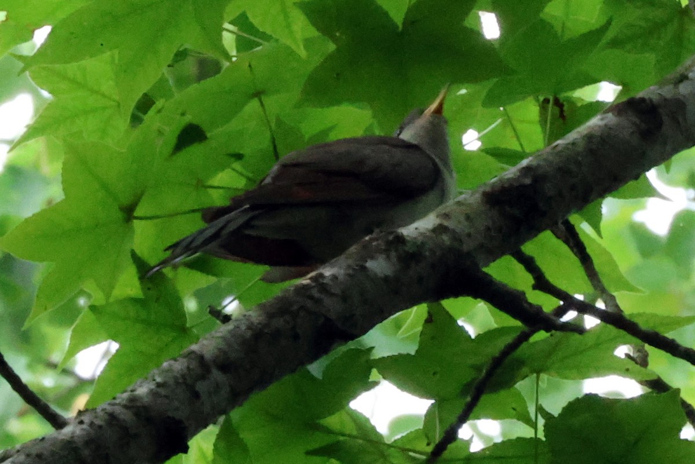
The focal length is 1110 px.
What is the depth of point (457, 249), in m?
0.540
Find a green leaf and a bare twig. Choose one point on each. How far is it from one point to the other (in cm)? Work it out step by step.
Green leaf: pixel (442, 358), depth: about 57.6 cm
Bare twig: pixel (511, 302), depth: about 54.5 cm
Difference across the image: about 4.4 cm
Depth difference = 57.6 - 54.5 = 3.1 cm
Straight-line distance = sqrt(difference across the image^2 + depth difference^2) = sqrt(4.4^2 + 3.1^2) = 5.4 cm
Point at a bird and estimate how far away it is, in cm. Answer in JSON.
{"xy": [329, 198], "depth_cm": 69.8}
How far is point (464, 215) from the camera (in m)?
0.554
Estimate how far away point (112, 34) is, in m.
0.581
